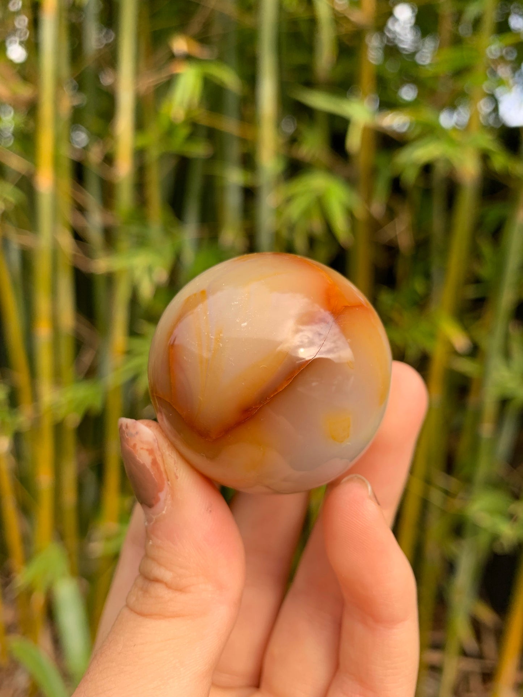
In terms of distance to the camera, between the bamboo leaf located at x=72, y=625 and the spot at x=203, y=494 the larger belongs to the bamboo leaf located at x=72, y=625.
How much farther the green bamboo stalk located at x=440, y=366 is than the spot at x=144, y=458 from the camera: 35 cm.
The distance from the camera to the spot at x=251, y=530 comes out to 68 cm.
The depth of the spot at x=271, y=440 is 49 cm.
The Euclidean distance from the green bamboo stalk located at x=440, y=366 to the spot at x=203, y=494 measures 43 cm.
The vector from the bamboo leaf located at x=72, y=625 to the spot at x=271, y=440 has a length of 57 cm.
